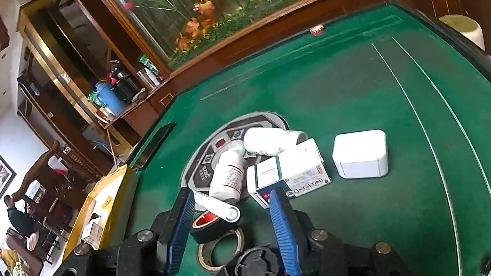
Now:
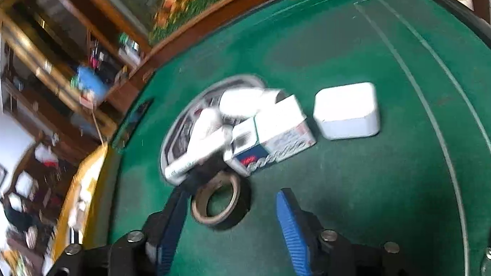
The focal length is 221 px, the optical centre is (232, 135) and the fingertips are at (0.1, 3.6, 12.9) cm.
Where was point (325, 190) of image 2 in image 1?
[337, 222]
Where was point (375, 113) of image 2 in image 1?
[386, 157]
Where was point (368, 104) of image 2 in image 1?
[380, 149]
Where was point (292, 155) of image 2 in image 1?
[310, 191]
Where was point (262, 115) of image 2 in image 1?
[284, 155]
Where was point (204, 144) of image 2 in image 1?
[228, 177]
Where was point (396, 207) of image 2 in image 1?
[400, 239]
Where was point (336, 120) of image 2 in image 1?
[351, 162]
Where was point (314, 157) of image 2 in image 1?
[330, 194]
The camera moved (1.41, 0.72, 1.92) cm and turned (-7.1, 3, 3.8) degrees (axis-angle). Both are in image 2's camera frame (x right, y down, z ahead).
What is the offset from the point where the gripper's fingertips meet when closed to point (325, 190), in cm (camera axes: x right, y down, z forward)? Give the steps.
Same point in image 1: (337, 222)
Lens distortion: too large to triangulate
Estimated depth ~ 15.5 cm
Right of the camera ~ 7.1 cm
Down from the camera ~ 4.2 cm
Offset = (right, down, depth) - fingertips = (7.1, 4.2, 15.5) - (0.1, 3.6, 12.9) = (7.0, 0.6, 2.6) cm
Between the fingers? no
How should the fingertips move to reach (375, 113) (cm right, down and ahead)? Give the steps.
Same point in image 1: (386, 157)
Lens distortion: too large to triangulate
Estimated depth ~ 13.7 cm
Right of the camera ~ 10.6 cm
Down from the camera ~ -1.6 cm
Offset = (right, down, depth) - fingertips = (10.6, -1.6, 13.7) - (0.1, 3.6, 12.9) = (10.5, -5.2, 0.8) cm
Between the fingers? no
